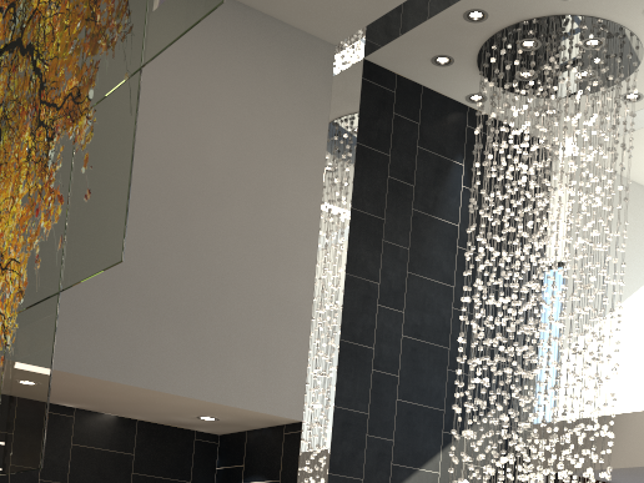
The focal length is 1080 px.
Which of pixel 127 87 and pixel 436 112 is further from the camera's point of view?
pixel 436 112

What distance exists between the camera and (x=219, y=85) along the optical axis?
8835 millimetres

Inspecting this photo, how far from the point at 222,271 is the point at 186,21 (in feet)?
17.8

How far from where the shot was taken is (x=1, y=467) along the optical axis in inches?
140

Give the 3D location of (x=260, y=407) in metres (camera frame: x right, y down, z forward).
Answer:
(-0.48, 1.26, 8.38)

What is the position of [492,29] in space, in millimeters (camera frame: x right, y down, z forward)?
(1319, -1580, 9251)

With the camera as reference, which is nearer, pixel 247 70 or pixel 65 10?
pixel 65 10

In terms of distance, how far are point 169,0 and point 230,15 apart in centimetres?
591

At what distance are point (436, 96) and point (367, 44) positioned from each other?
0.96m

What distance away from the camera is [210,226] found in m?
8.50

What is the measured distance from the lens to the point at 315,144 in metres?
9.28

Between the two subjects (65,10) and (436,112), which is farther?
(436,112)

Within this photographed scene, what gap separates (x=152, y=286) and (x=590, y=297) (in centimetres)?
341

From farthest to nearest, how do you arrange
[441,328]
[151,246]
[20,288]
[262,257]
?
[441,328]
[262,257]
[151,246]
[20,288]

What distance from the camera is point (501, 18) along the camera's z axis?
909cm

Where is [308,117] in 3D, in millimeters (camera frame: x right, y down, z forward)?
(-115, -953, 9303)

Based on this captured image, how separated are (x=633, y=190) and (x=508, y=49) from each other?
2939 millimetres

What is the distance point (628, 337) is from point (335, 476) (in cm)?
403

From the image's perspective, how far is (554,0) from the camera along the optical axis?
29.0 feet

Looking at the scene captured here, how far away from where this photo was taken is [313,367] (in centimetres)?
879

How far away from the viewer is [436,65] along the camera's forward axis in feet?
32.2

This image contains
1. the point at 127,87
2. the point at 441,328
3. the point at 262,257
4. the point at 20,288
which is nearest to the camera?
the point at 127,87

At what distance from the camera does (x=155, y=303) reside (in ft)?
26.4
